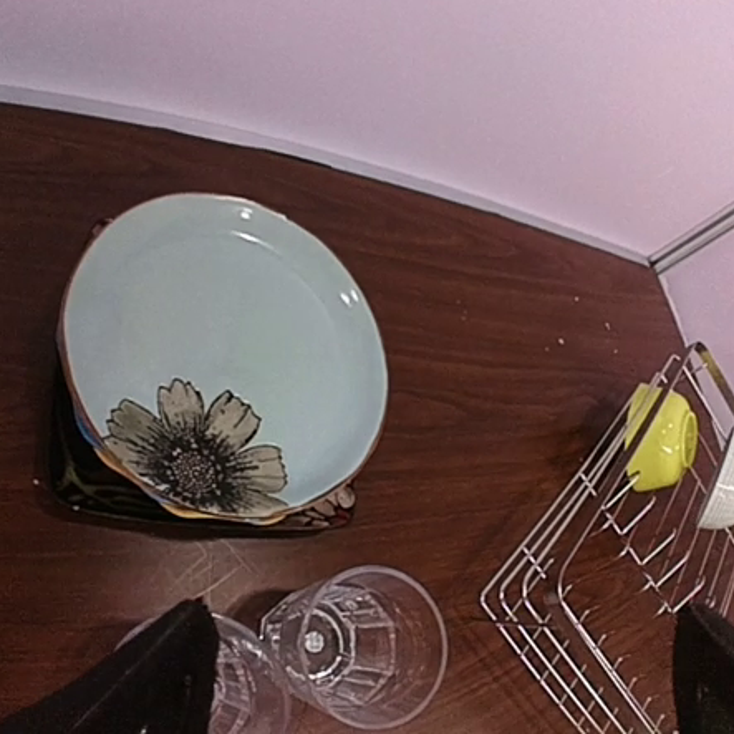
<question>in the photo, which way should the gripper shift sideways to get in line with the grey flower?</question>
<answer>left</answer>
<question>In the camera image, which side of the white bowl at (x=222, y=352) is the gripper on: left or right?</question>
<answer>right</answer>
